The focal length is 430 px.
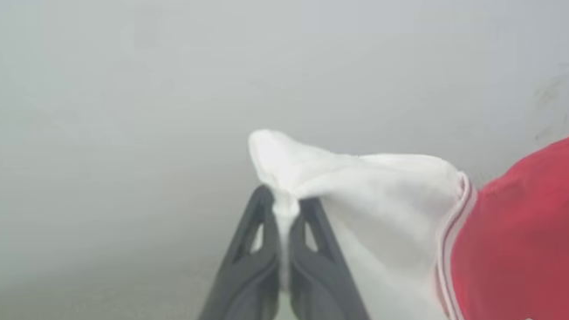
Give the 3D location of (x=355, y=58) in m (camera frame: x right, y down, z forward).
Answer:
(0.104, -0.148, 0.622)

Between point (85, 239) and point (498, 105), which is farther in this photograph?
point (498, 105)

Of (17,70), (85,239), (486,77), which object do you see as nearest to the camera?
(17,70)

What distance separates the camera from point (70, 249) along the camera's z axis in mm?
630

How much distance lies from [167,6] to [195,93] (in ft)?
0.38

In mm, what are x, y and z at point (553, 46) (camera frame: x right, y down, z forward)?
(462, -196, 710)

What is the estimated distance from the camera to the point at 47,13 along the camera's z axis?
19.49 inches

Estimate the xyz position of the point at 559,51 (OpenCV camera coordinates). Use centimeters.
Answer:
(47.9, -19.0, 71.7)

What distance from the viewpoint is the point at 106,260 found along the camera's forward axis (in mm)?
655

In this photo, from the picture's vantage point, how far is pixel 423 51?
2.120 feet

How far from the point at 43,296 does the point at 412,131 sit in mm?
572

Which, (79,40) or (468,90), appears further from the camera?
(468,90)

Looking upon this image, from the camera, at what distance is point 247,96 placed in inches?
23.70

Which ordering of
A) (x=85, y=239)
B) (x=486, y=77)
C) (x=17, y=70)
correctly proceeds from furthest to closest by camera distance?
(x=486, y=77) → (x=85, y=239) → (x=17, y=70)

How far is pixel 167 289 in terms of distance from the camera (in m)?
0.49

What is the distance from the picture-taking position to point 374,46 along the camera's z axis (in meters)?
0.62

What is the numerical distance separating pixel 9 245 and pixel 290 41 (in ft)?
1.59

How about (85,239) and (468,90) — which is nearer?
(85,239)

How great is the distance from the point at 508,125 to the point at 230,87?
51.0 centimetres

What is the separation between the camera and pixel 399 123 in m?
0.69

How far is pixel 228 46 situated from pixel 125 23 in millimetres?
127

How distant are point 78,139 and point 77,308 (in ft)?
0.72

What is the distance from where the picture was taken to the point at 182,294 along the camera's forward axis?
1.594ft
